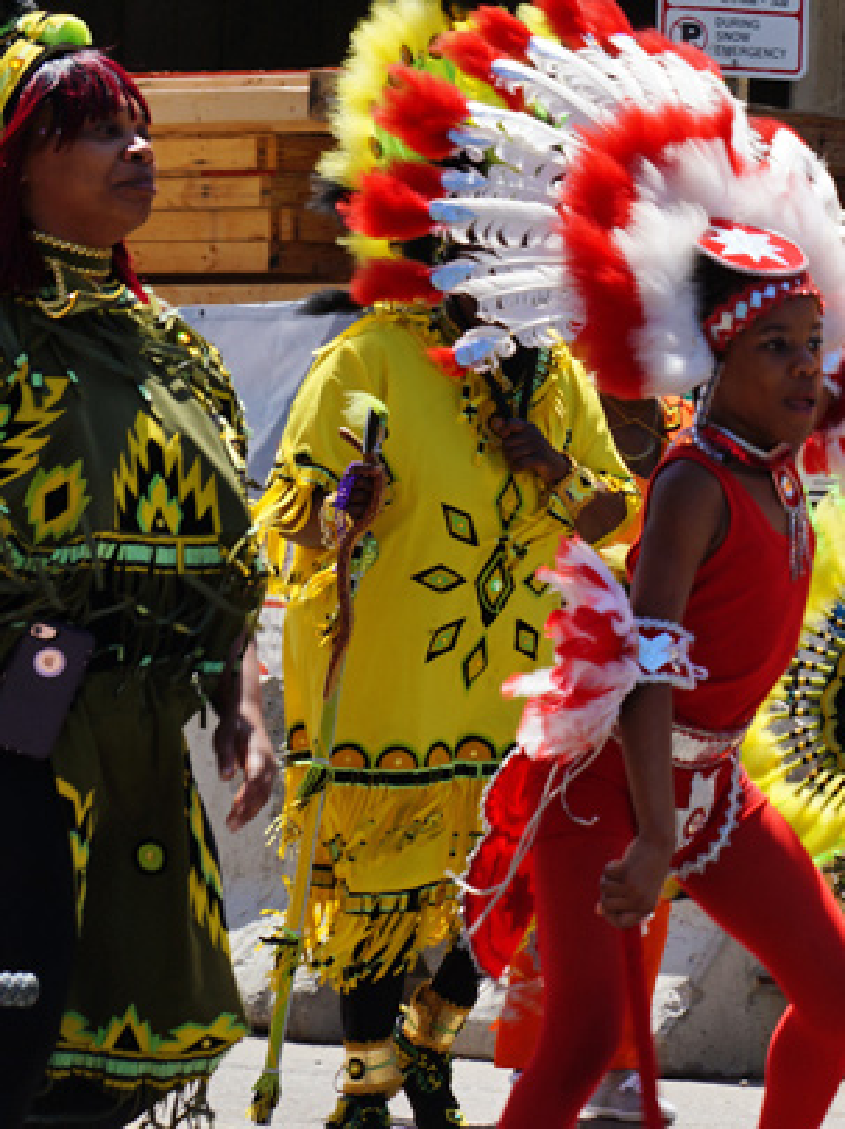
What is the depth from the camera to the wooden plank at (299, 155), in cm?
1815.6
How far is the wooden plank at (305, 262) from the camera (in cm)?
1831.2
